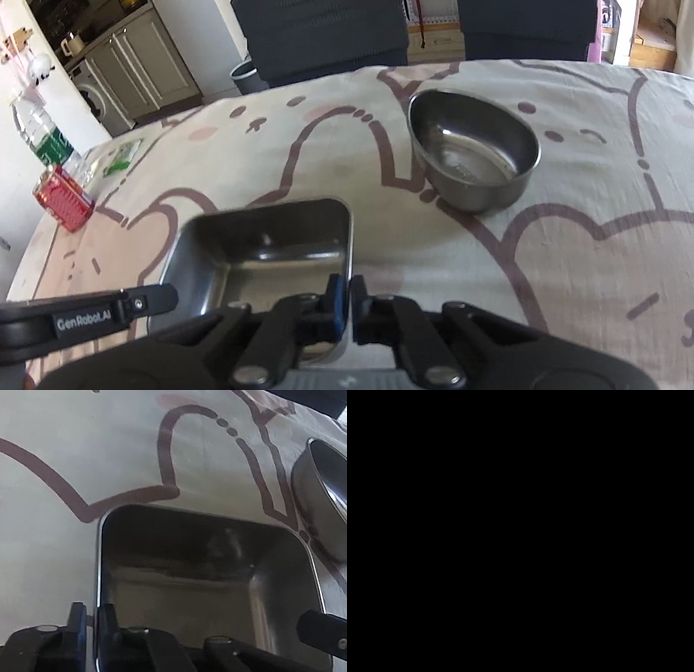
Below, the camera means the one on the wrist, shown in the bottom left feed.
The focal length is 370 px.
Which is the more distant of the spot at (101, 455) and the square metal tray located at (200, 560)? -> the spot at (101, 455)
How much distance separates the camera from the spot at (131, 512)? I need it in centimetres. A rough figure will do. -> 20 centimetres
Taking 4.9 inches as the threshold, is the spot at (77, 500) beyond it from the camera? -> yes
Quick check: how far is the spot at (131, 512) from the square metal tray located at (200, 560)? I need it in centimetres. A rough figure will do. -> 6 centimetres
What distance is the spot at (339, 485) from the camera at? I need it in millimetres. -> 329 millimetres
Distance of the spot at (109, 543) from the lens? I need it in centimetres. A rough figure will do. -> 21 centimetres
